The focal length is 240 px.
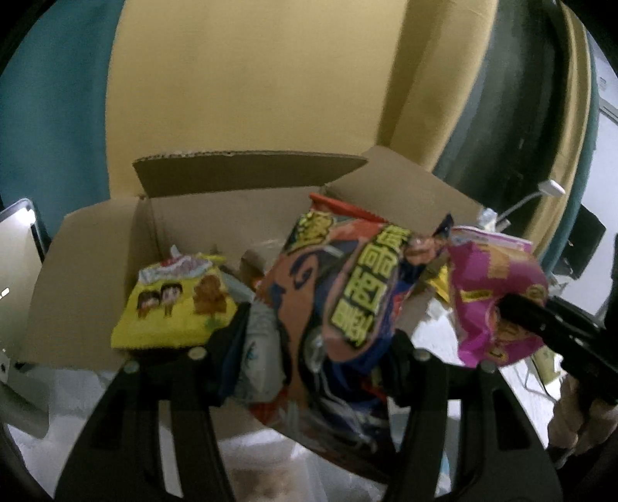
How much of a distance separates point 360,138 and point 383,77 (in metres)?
0.11

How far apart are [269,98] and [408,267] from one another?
0.24 metres

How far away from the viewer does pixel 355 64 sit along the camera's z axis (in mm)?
232

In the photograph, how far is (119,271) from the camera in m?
0.14

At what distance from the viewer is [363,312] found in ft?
0.26

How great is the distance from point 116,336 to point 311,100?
0.30m

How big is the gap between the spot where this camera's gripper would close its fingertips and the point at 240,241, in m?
0.25

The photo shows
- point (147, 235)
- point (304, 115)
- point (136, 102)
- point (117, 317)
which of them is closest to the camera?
point (117, 317)

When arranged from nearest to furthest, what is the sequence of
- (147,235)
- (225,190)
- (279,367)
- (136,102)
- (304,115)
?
(279,367) → (136,102) → (147,235) → (304,115) → (225,190)

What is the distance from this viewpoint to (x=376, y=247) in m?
0.09

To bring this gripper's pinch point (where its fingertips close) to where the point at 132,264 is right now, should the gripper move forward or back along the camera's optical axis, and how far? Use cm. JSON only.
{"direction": "forward", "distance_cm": 3.2}

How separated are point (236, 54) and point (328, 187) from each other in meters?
0.24

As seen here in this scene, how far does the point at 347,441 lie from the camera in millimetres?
65

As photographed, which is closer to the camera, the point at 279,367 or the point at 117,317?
the point at 279,367

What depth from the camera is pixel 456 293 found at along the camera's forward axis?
132mm

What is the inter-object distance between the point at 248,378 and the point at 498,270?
0.16 metres

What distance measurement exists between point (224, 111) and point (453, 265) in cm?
26.1

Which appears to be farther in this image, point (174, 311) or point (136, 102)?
point (136, 102)

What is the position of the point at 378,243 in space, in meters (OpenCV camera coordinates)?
(0.028, -0.003, 0.091)

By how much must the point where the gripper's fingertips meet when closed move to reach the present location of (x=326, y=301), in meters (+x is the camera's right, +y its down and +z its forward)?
(0.007, -0.016, -0.046)

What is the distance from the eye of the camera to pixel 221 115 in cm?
21.7

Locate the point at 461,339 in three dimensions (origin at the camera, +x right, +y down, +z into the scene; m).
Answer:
(0.098, 0.057, 0.119)

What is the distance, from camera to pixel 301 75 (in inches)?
8.68

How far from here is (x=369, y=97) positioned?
0.28 m

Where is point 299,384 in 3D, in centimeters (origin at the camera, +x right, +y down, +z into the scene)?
(-0.3, 4.9, 7.6)

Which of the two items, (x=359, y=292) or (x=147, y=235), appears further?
(x=147, y=235)

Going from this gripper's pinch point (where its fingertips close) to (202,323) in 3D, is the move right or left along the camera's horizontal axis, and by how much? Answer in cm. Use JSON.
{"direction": "left", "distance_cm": 6.0}
